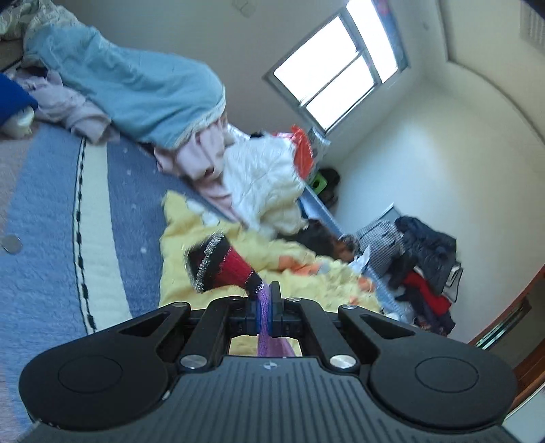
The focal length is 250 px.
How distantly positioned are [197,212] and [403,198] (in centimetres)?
267.6

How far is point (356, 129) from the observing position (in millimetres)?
2765

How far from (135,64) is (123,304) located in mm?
647

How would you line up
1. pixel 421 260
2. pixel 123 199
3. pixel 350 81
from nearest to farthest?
pixel 123 199 → pixel 421 260 → pixel 350 81

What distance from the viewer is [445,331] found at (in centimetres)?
184.3

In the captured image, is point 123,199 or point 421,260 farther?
point 421,260

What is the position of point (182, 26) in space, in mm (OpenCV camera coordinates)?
(-562, -1309, 1178)

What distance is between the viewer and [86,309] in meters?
0.213

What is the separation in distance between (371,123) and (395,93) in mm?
538

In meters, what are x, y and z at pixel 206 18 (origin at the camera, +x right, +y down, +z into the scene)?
(-0.413, -1.386, 1.208)

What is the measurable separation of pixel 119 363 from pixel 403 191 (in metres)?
2.998

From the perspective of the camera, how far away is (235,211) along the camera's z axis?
24.53 inches

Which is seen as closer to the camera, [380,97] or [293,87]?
[293,87]

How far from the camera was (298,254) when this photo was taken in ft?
2.132

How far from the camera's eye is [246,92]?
1.822 meters

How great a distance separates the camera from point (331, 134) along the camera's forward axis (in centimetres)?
264.7

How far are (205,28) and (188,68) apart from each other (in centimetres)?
108.5

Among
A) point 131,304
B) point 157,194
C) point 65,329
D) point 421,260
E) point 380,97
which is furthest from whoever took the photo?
point 380,97

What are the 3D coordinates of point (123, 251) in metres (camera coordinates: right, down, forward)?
(-0.200, 0.031, 0.308)

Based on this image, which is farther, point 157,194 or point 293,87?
point 293,87

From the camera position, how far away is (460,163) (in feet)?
7.192

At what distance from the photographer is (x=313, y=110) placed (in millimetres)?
2288

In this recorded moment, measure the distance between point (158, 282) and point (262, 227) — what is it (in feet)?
1.223
